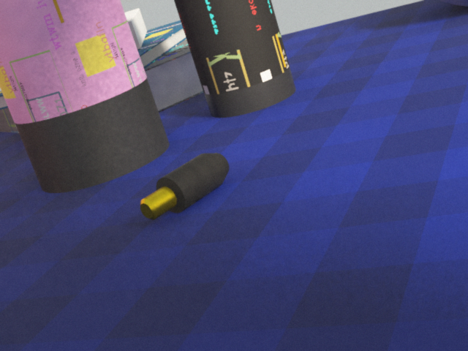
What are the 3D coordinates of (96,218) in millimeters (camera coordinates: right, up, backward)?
(-62, -19, -328)

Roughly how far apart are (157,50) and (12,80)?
18.8 centimetres

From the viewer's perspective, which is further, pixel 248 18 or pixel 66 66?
pixel 248 18

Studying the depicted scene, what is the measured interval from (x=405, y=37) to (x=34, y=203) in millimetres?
272

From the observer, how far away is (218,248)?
9.99 inches

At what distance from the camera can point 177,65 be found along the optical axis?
1.709 feet

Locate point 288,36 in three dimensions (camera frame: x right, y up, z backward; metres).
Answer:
(0.049, 0.125, -0.663)

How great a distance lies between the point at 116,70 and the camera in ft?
1.232

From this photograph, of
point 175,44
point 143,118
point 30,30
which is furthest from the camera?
point 175,44

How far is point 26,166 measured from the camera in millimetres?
477

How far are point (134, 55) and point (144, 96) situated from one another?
0.86 inches

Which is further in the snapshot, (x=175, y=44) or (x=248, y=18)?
(x=175, y=44)

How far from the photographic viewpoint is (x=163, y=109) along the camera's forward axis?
515mm

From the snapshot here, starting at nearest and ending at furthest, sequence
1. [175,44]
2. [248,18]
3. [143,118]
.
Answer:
1. [143,118]
2. [248,18]
3. [175,44]

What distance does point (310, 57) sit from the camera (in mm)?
537

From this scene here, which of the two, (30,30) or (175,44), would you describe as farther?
(175,44)

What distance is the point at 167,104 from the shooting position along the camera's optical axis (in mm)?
518

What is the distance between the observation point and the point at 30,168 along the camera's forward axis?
0.468m

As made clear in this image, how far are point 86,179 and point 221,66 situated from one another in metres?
0.104

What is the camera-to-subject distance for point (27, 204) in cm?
38.6

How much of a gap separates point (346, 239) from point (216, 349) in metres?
0.061

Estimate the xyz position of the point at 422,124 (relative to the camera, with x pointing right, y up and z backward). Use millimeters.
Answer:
(80, 22, -313)

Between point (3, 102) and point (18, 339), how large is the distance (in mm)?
337
